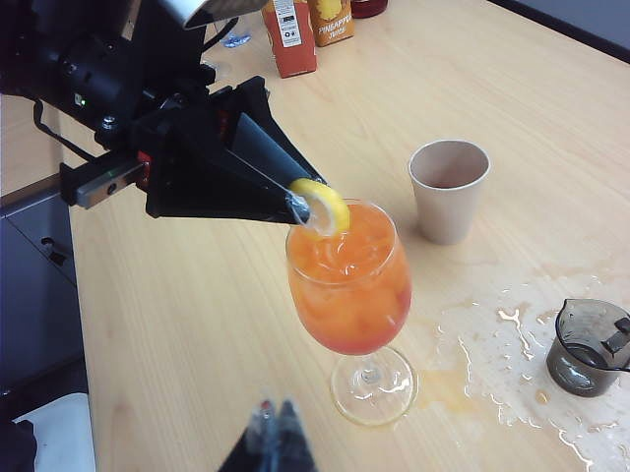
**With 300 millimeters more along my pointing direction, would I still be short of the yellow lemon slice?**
no

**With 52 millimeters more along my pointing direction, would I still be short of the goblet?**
yes

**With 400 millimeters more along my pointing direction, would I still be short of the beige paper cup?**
no

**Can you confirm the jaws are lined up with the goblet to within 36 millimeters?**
no

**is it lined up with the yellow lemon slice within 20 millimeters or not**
no

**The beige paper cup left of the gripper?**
no

